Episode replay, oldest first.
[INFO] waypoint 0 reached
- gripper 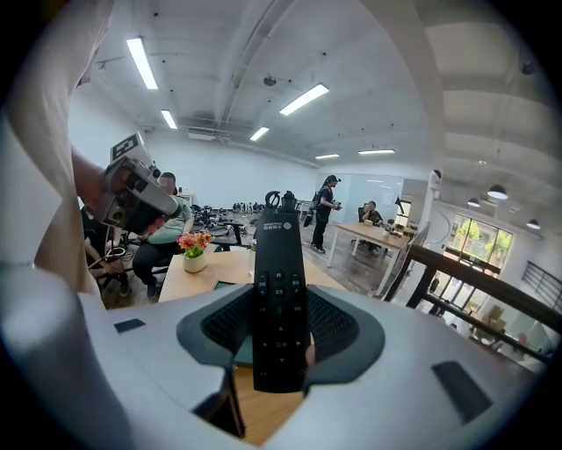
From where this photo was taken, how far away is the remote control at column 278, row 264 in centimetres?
Close to 11 cm.
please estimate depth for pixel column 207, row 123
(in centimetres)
Depth: 357 cm.
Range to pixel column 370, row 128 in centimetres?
320 cm, roughly.
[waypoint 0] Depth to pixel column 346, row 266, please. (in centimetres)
Pixel column 346, row 266 sits about 225 cm away.
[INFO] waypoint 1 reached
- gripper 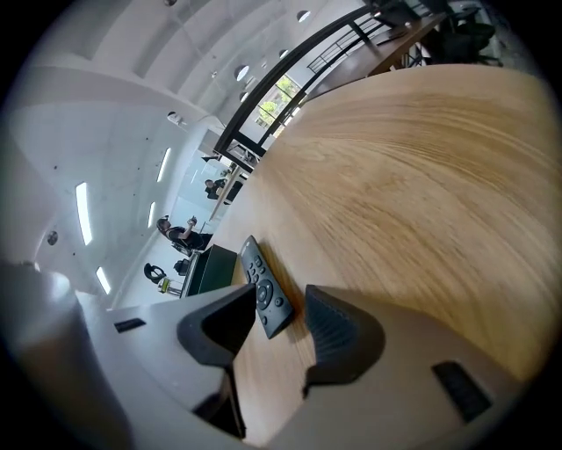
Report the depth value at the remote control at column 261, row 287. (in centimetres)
Close to 14 cm.
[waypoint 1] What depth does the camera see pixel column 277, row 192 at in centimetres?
About 24 cm from the camera.
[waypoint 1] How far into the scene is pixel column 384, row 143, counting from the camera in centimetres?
Roughly 9 cm.
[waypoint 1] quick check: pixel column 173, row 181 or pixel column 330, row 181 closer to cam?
The closer one is pixel column 330, row 181.
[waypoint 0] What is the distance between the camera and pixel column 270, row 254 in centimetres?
Roughly 11 cm from the viewpoint.
